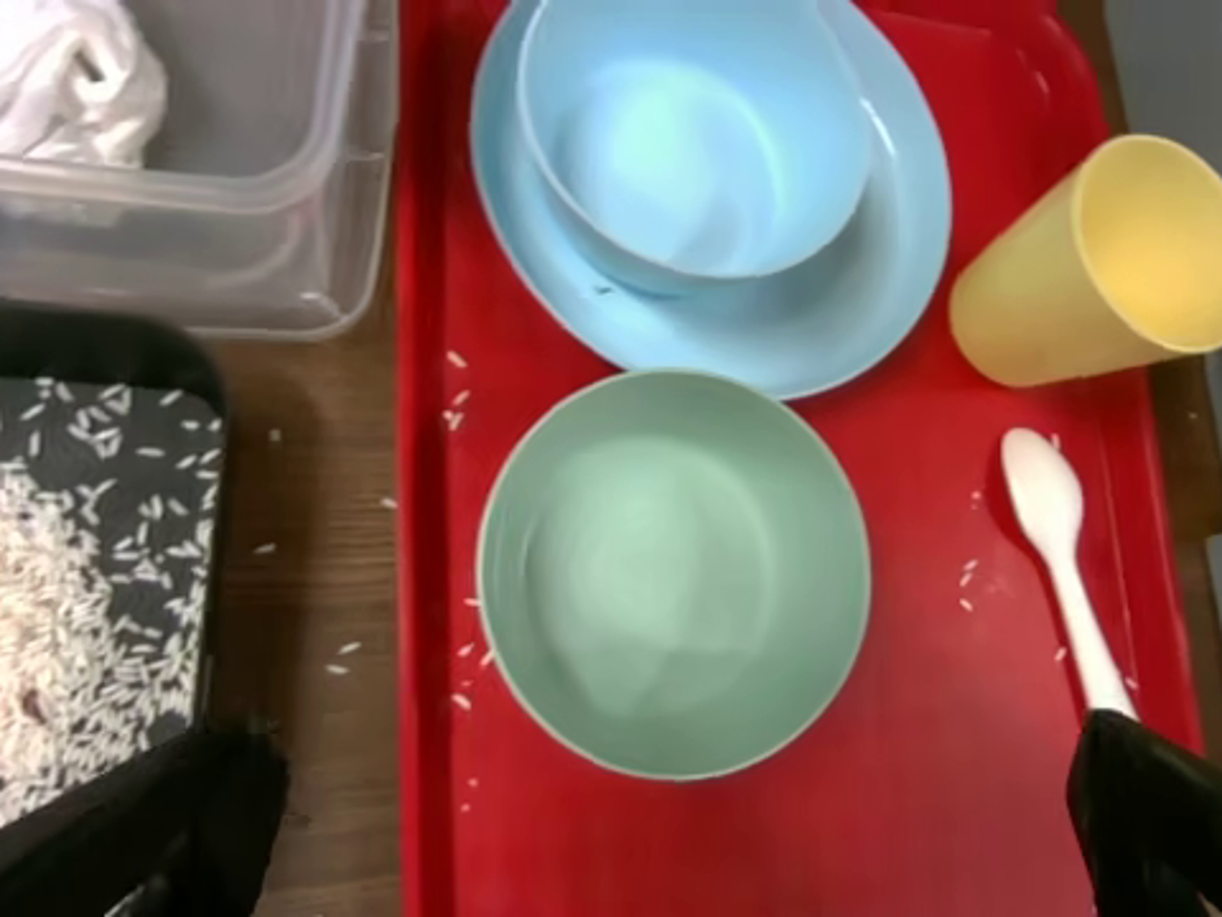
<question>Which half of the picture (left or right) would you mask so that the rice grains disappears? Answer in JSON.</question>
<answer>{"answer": "left"}</answer>
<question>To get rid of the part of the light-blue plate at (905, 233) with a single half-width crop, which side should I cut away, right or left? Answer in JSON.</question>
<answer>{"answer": "right"}</answer>
